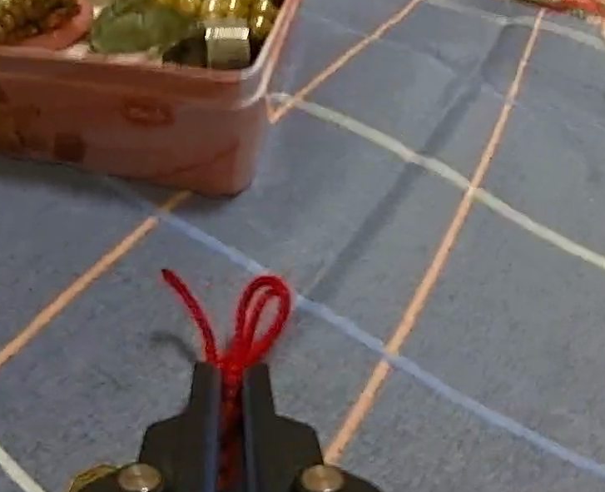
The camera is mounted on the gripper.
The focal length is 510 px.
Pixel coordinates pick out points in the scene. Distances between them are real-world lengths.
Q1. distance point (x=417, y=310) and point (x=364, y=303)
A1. approximately 1.8 cm

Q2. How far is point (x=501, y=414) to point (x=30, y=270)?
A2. approximately 15.2 cm

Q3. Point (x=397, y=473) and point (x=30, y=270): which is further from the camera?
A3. point (x=30, y=270)

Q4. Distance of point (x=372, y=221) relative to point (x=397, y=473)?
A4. approximately 9.1 cm

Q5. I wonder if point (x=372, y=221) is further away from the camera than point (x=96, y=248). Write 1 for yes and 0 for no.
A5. 1

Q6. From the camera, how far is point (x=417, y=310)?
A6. approximately 16.0 cm

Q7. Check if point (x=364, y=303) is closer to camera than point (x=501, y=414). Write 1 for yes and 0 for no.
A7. 0

